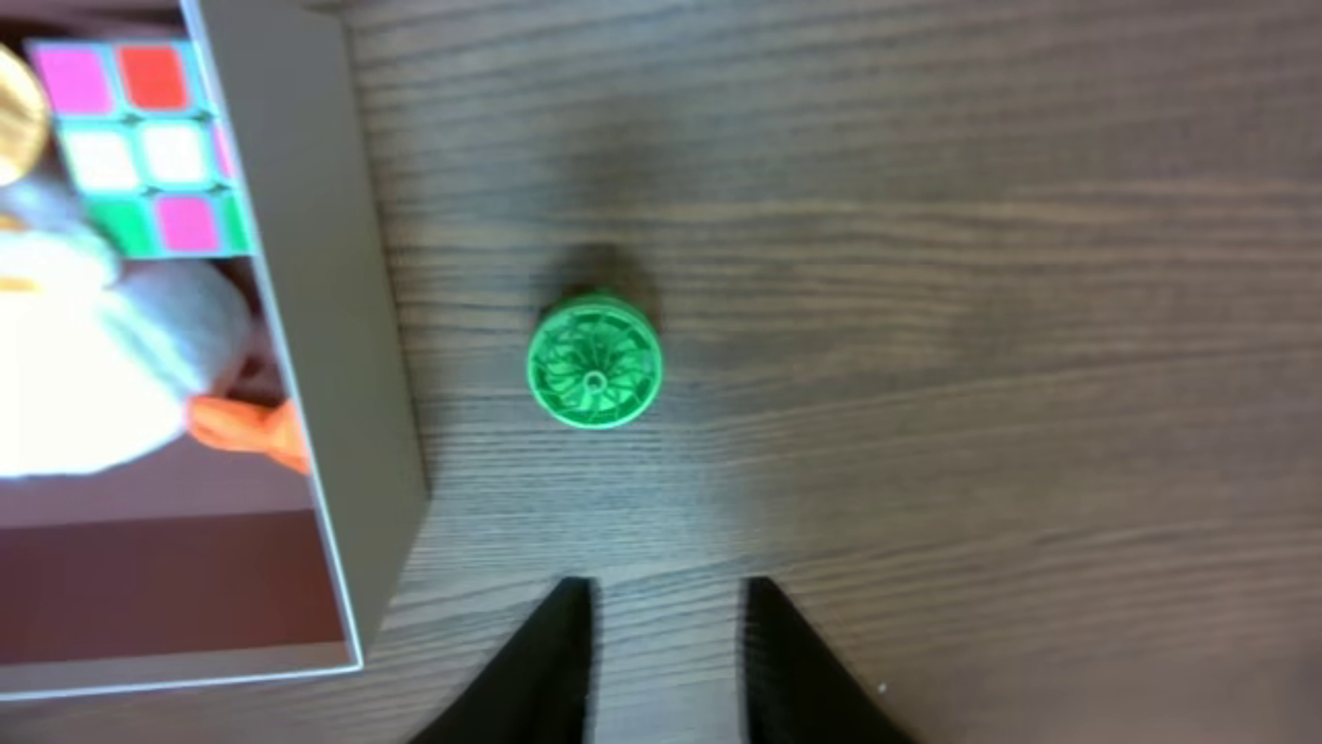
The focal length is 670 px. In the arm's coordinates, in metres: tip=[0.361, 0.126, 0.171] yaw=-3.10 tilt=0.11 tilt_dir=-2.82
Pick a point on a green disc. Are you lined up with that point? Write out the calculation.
Green disc: pixel (595, 366)
Where the gripper would land: (609, 289)
Gap right in the image: about -0.006 m
Gap up in the image: about -0.026 m
Image right, in the arm's axes = (cos(yaw), sin(yaw)) = (cos(-3.10), sin(-3.10)) = (-0.999, -0.042)
Image up, in the arm's axes = (-sin(yaw), cos(yaw)) = (0.042, -0.999)
Move = gap right * image right + gap up * image up = -0.006 * (-0.999, -0.042) + (-0.026) * (0.042, -0.999) = (0.005, 0.026) m
Target = tip + move = (0.361, 0.126) + (0.005, 0.026) = (0.366, 0.152) m
Distance to move = sqrt(0.005^2 + 0.026^2) = 0.026 m
Lined up (within 0.02 m)? 0.026 >= 0.02, so no
